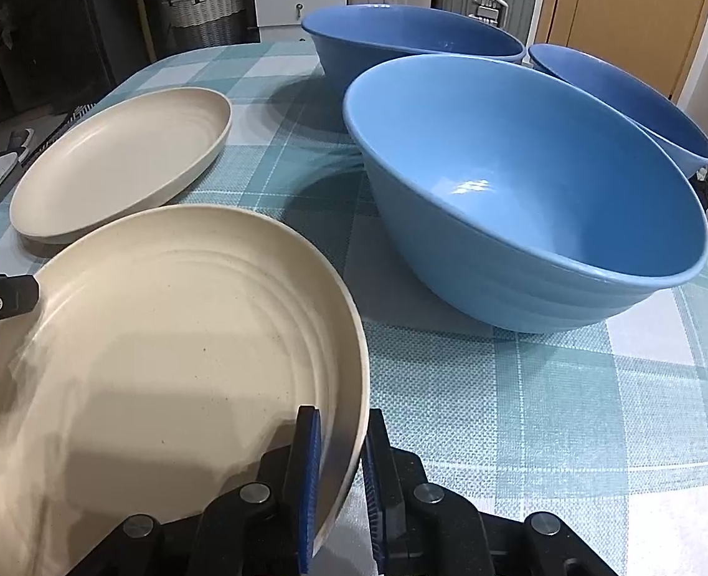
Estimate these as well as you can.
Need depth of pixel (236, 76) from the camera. Roughly 0.365 m
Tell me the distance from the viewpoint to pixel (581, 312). Roughly 0.112 m
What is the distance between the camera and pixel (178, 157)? Roughly 0.257 m
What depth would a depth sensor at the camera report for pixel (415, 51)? Roughly 0.188 m
